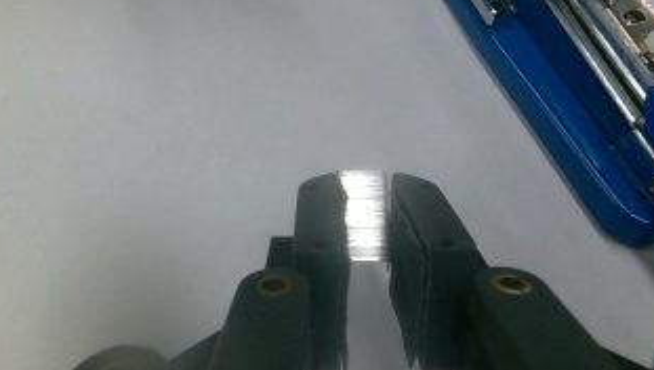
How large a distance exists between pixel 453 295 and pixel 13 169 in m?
0.158

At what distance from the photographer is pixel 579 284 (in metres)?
0.126

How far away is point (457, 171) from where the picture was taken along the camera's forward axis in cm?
14.7

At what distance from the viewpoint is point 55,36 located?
192mm

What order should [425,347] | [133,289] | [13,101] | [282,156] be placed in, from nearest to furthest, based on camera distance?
[425,347]
[133,289]
[282,156]
[13,101]

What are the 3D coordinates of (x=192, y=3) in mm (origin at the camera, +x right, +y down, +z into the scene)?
(-58, -79, 197)

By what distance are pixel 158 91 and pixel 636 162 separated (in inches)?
6.27

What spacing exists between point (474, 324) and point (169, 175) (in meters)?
0.117

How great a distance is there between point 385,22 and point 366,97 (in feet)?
0.131

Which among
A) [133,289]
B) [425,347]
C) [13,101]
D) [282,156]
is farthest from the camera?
[13,101]

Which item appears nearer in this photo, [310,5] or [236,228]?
[236,228]

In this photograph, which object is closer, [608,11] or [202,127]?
[608,11]

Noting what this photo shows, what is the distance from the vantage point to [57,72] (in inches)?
7.15

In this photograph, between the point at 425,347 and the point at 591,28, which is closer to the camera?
the point at 425,347

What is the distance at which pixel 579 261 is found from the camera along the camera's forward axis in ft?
0.424

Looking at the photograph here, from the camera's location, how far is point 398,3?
0.188m

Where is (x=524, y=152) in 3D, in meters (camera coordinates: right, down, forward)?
(0.064, -0.011, 0.148)

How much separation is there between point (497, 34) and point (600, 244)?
0.078m

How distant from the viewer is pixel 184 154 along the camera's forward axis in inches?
6.18

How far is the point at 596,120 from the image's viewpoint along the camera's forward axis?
138mm

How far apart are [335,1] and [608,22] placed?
10.2cm

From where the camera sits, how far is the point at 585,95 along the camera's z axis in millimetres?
141

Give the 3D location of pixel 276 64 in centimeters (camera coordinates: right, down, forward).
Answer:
(-1.9, -4.7, 17.6)
